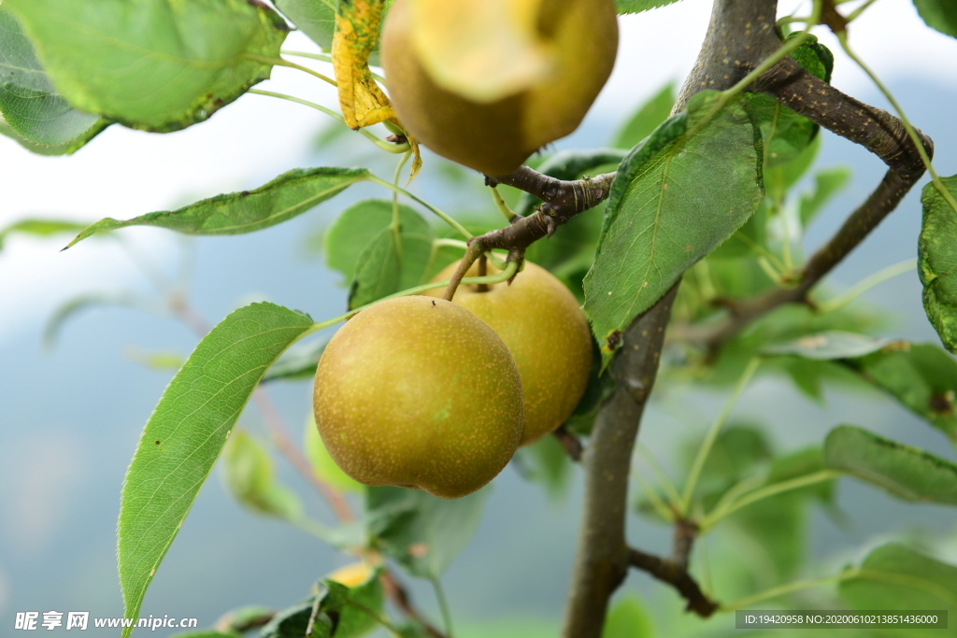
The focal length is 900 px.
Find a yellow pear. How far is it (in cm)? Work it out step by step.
Position in the image: (419, 398)
Endpoints: (322, 356), (518, 440)
Apparent span = sqrt((518 - 322)^2 + (440 - 356)^2) = 213 px
Physical span: about 7.0 cm
Distance = focal length * physical span / apparent span = 900 * 7.0 / 213 = 29.6 cm
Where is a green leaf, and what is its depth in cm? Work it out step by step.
Position in the image: (248, 205)
Endpoints: (67, 246), (368, 174)
Apparent span = sqrt((368 - 67)^2 + (246 - 174)^2) = 309 px
Physical span: about 11.3 cm
Distance = focal length * physical span / apparent span = 900 * 11.3 / 309 = 32.9 cm
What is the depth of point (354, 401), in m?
0.293
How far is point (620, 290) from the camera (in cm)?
29.3
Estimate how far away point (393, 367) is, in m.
0.290
